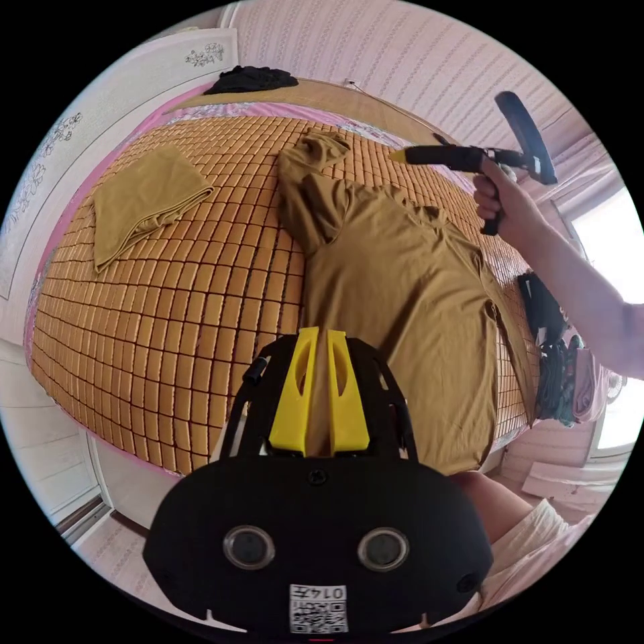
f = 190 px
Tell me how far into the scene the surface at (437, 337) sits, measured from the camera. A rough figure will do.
~31 centimetres.

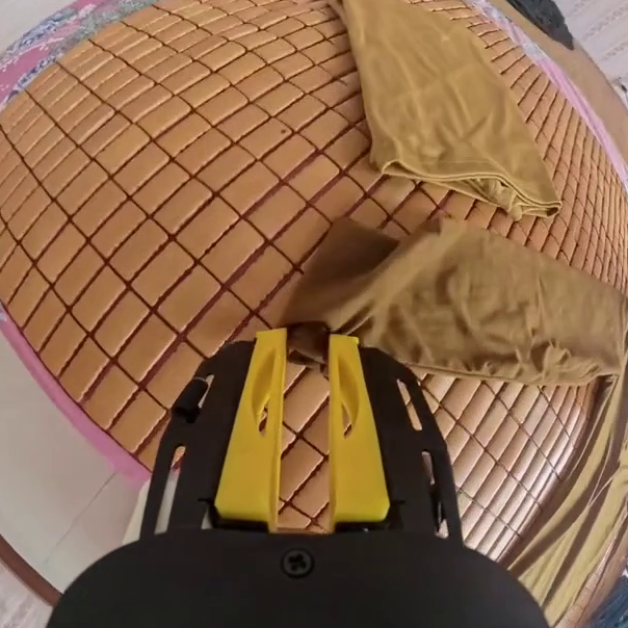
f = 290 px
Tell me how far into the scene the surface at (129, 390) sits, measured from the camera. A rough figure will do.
~16 centimetres.

